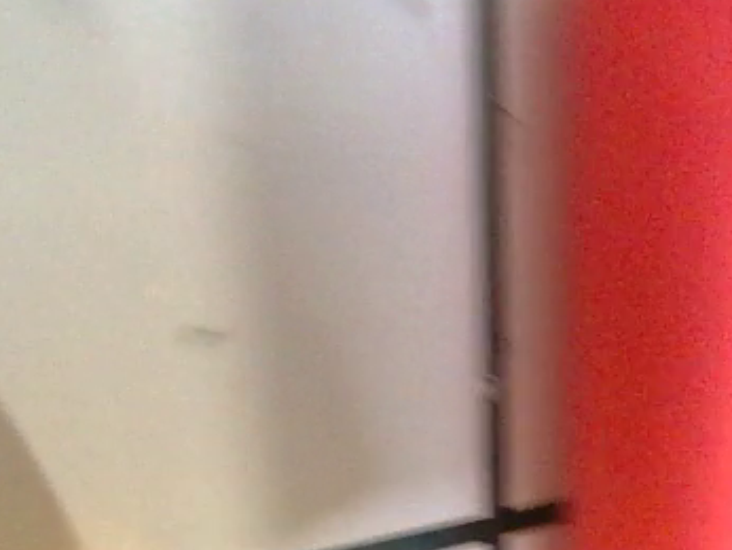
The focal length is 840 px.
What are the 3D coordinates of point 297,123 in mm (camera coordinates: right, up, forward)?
(-8, 18, 103)

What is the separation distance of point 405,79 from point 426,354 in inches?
1.42

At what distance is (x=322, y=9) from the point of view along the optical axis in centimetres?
10.4

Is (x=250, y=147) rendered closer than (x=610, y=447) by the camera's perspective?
Yes

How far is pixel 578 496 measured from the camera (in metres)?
0.125

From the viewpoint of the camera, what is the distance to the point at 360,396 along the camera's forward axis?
10.8 cm

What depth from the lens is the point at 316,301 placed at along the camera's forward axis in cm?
10.5

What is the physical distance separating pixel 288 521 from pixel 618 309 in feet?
0.181

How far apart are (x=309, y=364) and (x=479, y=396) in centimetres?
2.7

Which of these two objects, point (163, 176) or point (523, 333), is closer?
point (163, 176)

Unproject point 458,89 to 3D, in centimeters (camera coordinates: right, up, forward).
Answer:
(1.2, 2.5, 11.4)

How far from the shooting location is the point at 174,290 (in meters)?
0.096

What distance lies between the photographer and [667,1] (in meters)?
0.116

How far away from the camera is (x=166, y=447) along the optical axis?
3.79 inches

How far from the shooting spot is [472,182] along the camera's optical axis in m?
0.115

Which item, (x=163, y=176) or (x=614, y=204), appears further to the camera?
(x=614, y=204)

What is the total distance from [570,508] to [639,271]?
0.123 feet

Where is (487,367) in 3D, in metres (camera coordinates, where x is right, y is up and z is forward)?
(0.017, -0.013, 0.117)

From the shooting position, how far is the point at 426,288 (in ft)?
0.368
